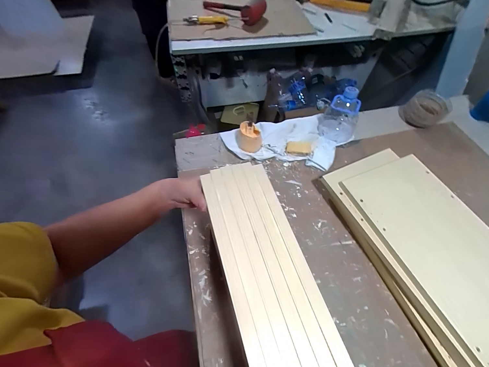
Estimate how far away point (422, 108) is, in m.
0.636
